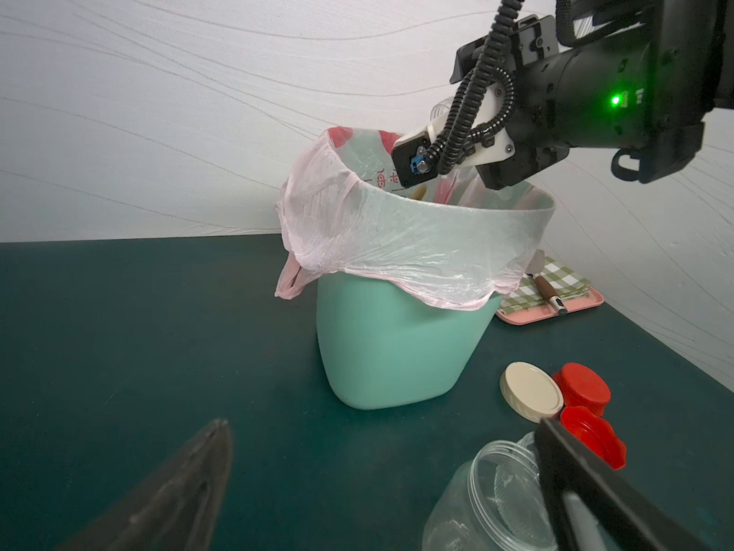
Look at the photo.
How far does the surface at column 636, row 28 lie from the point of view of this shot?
13.7 centimetres
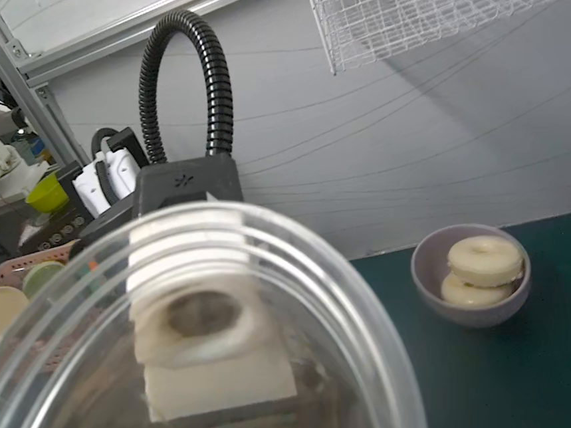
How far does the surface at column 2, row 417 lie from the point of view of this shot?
6.7 centimetres
